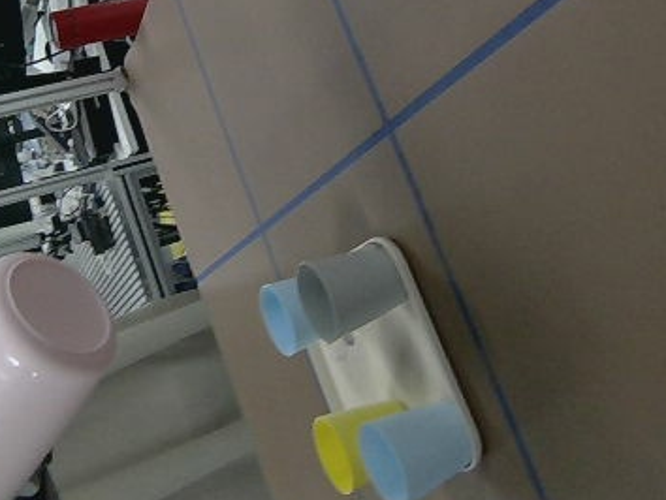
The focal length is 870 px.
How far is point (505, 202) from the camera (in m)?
0.639
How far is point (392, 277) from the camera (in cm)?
78.8
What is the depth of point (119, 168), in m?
2.134
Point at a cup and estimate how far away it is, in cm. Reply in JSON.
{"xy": [414, 448], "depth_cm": 73.3}
